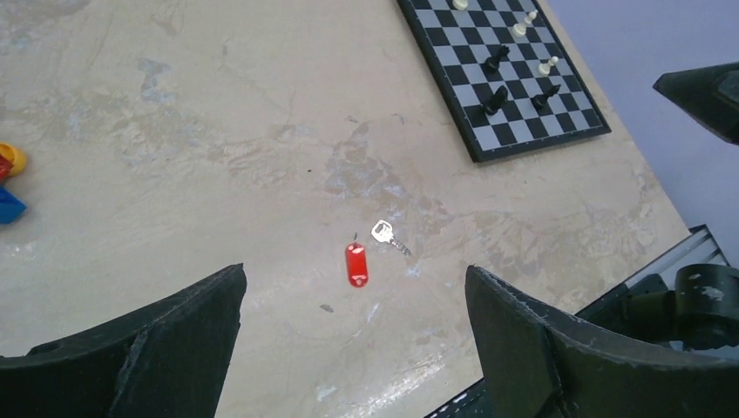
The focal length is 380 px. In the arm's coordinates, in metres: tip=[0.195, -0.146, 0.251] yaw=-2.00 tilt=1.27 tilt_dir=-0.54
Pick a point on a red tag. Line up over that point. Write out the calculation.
Red tag: at (355, 250)
Spot straight below the gripper: (278, 332)
Error right in the picture ≈ 0.075 m
Error up in the picture ≈ 0.091 m
Picture right, in the arm's axes = (cos(yaw), sin(yaw)) = (cos(-2.00), sin(-2.00)) = (-0.416, -0.909)
Picture up, in the arm's axes = (-sin(yaw), cos(yaw)) = (0.909, -0.416)
Move = error right × picture right + error up × picture up = 0.075 × (-0.416, -0.909) + 0.091 × (0.909, -0.416) = (0.052, -0.106) m
Target = tip + move = (0.195, -0.146) + (0.052, -0.106) = (0.247, -0.252) m
Length of the move = √(0.052² + (-0.106)²) = 0.118 m
Lined up before moving (within 0.02 m)? 0.118 ≥ 0.02, so no
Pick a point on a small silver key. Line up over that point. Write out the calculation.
Small silver key: at (383, 228)
Spot straight below the gripper: (278, 332)
Error right in the picture ≈ 0.109 m
Error up in the picture ≈ 0.122 m
Picture right, in the arm's axes = (cos(yaw), sin(yaw)) = (cos(-2.00), sin(-2.00)) = (-0.416, -0.909)
Picture up, in the arm's axes = (-sin(yaw), cos(yaw)) = (0.909, -0.416)
Move = error right × picture right + error up × picture up = 0.109 × (-0.416, -0.909) + 0.122 × (0.909, -0.416) = (0.066, -0.150) m
Target = tip + move = (0.195, -0.146) + (0.066, -0.150) = (0.261, -0.296) m
Length of the move = √(0.066² + (-0.150)²) = 0.164 m
Lined up before moving (within 0.02 m)? 0.164 ≥ 0.02, so no
